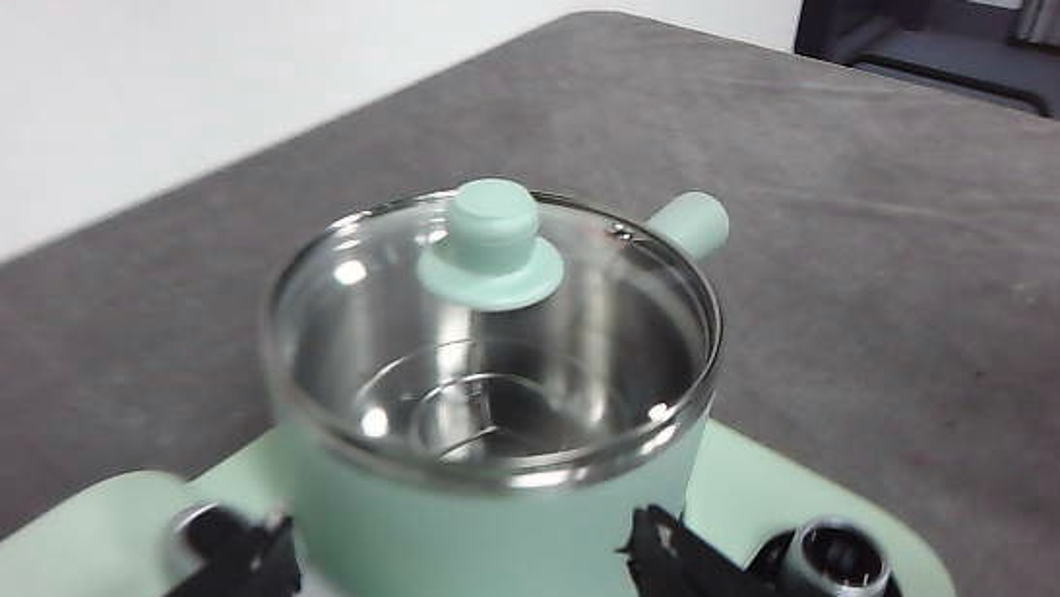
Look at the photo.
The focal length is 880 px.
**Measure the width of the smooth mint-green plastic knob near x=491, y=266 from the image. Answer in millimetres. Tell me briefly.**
The width across the smooth mint-green plastic knob near x=491, y=266 works out to 42 mm.

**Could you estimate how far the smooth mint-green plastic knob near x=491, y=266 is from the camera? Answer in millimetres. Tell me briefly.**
The z-distance from the camera to the smooth mint-green plastic knob near x=491, y=266 is 285 mm.

